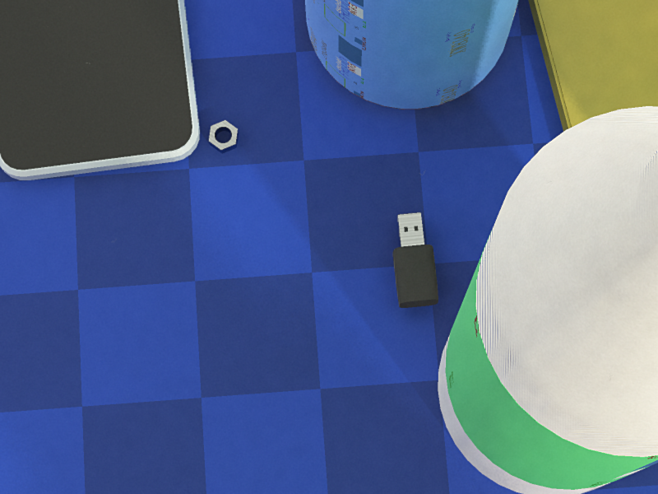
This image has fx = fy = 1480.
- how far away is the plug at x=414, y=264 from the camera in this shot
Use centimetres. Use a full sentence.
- From the lens, the plug at x=414, y=264 is about 51 centimetres away.
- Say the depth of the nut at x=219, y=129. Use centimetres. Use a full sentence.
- Along the camera's viewing axis, the nut at x=219, y=129 is 53 centimetres out.
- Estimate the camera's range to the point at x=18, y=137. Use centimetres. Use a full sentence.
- The point at x=18, y=137 appears at a camera distance of 52 centimetres.
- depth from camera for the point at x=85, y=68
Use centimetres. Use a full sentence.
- The camera sees the point at x=85, y=68 at a depth of 53 centimetres.
